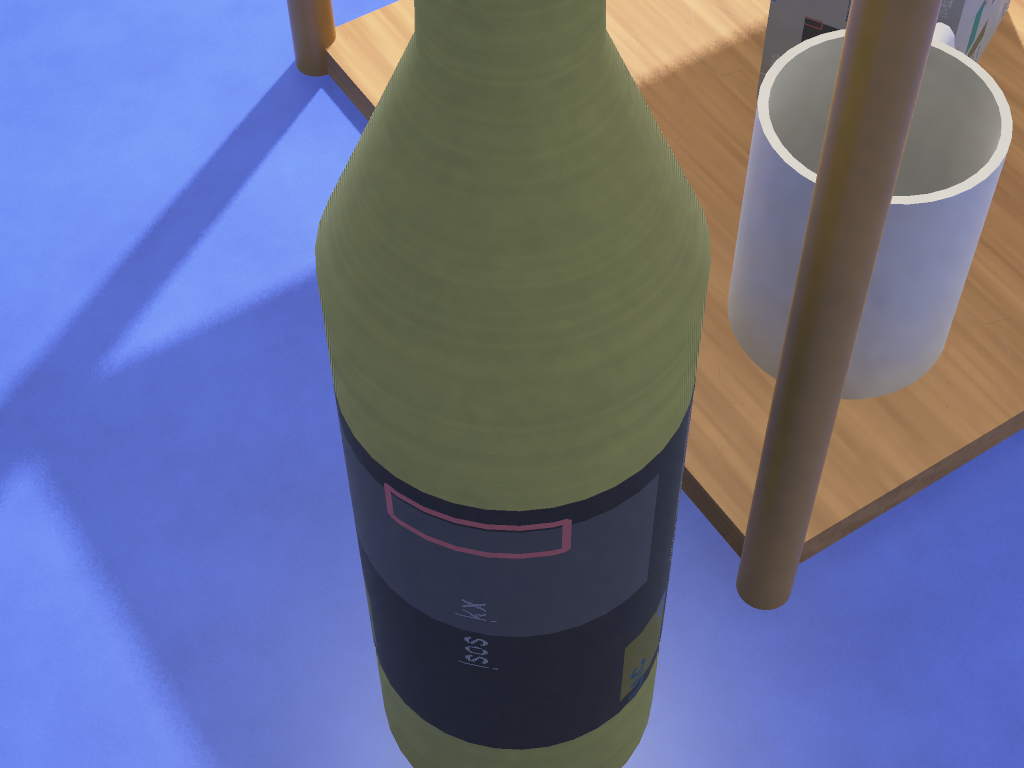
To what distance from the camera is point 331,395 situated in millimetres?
527

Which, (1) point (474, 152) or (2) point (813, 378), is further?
(2) point (813, 378)

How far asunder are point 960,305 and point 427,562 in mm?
253

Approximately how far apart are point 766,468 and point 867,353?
80 mm

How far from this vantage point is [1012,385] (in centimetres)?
51.2

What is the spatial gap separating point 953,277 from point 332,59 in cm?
24.8

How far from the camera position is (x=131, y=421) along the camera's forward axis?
1.711ft

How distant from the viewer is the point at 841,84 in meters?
0.323

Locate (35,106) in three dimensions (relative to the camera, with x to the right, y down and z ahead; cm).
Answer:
(-17.6, -10.2, 60.8)

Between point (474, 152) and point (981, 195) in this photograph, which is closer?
point (474, 152)

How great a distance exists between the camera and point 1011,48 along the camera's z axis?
1.983 feet

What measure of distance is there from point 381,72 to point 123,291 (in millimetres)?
125

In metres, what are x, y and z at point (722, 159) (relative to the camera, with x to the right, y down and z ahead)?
(0.073, -0.078, 0.571)

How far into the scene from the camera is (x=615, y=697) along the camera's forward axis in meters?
0.407

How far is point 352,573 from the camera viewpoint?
1.600 feet

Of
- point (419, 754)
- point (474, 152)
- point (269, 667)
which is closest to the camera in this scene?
point (474, 152)

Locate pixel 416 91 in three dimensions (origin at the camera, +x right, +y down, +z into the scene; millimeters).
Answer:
(-16, -49, 275)

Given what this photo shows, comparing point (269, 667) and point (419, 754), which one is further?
point (269, 667)

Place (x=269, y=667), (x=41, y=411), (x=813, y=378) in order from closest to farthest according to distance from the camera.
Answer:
(x=813, y=378)
(x=269, y=667)
(x=41, y=411)

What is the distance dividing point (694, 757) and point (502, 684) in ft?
0.304

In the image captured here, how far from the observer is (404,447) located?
317 millimetres

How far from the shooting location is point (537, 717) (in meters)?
0.397

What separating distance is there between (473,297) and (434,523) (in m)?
0.066
